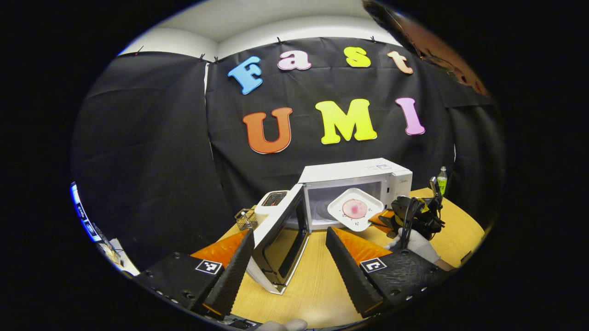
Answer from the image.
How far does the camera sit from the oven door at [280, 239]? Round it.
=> 28 cm
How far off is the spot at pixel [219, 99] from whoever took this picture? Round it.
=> 81 cm
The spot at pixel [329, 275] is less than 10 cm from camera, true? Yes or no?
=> no
